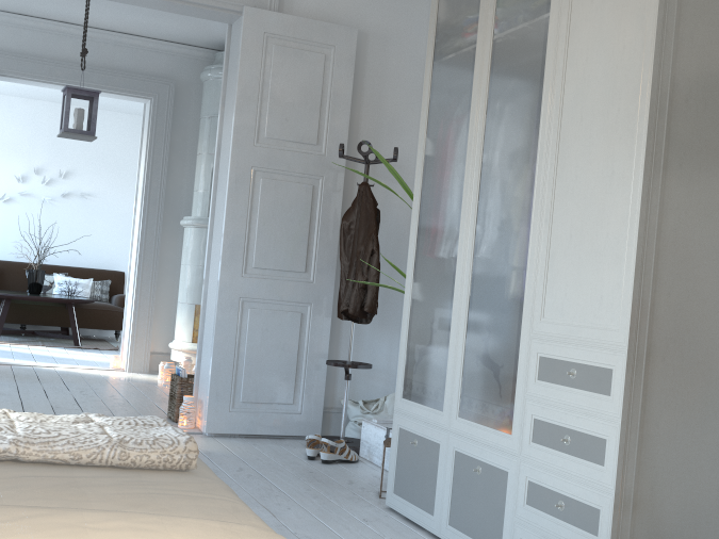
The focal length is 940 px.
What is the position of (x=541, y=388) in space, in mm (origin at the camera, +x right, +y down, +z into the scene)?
(551, 359, 2853)

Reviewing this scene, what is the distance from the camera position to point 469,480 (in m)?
3.21

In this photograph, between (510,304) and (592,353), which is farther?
(510,304)

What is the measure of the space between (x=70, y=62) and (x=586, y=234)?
6116 mm

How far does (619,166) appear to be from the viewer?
2.61 m

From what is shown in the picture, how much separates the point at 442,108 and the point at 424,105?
8.95 feet

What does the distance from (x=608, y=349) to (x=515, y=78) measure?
3.43 meters

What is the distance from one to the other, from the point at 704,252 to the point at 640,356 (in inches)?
13.7

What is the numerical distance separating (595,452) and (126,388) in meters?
4.89

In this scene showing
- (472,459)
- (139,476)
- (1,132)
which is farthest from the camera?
(1,132)

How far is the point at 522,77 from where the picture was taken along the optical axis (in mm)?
5678

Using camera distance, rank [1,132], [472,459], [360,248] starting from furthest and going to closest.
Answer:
[1,132], [360,248], [472,459]

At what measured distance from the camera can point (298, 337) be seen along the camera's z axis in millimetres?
5281

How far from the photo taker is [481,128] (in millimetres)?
3353

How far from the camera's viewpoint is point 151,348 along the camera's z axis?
807 cm

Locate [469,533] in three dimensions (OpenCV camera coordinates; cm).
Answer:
(37, 89, 318)

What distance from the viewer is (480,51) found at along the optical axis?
342cm

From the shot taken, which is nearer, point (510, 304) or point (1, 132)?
point (510, 304)

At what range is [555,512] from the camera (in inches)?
108

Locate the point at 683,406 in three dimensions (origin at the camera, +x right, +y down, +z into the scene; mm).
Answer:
(883, 373, 2573)

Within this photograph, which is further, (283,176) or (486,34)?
(283,176)

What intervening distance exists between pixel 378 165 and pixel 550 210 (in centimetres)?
271

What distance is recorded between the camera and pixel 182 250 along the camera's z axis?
789cm
